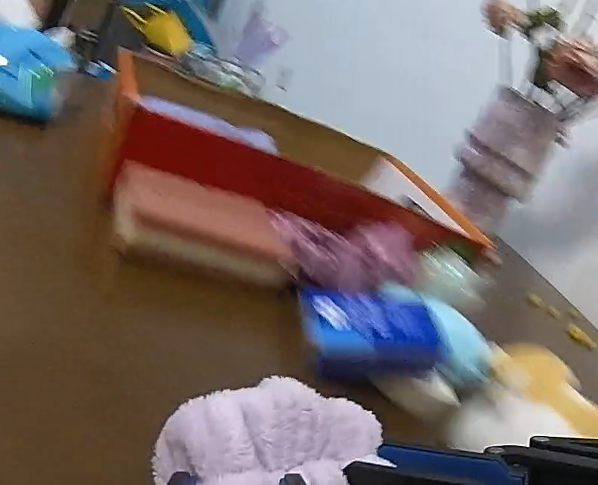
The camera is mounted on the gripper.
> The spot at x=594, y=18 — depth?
95.6 cm
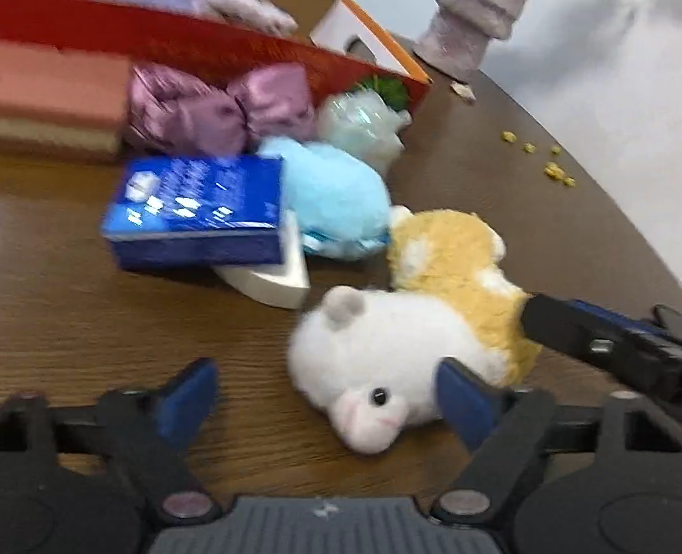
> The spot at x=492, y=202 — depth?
40.9 cm
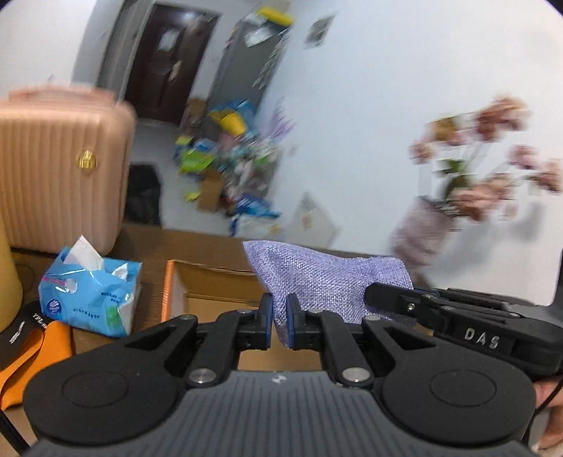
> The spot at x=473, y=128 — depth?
35.3 cm
